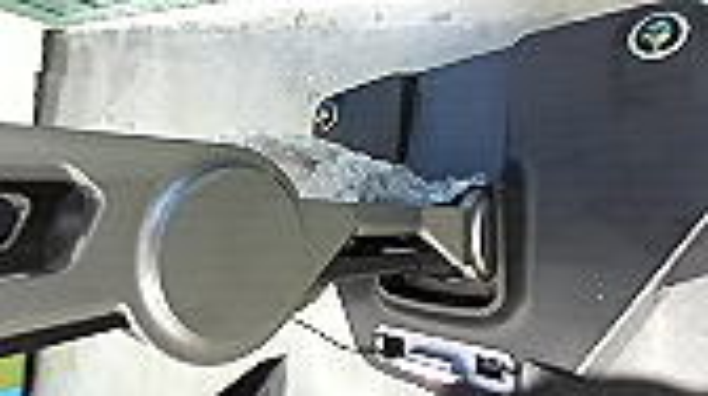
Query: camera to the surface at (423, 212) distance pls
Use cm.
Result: 42.7 cm
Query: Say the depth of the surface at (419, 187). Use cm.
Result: 52.5 cm
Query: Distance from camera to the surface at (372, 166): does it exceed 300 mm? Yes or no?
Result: Yes
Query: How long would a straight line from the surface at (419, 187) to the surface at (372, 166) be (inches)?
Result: 3.0 in
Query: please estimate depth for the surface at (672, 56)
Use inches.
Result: 16.8 in
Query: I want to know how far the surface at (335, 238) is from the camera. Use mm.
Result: 303 mm
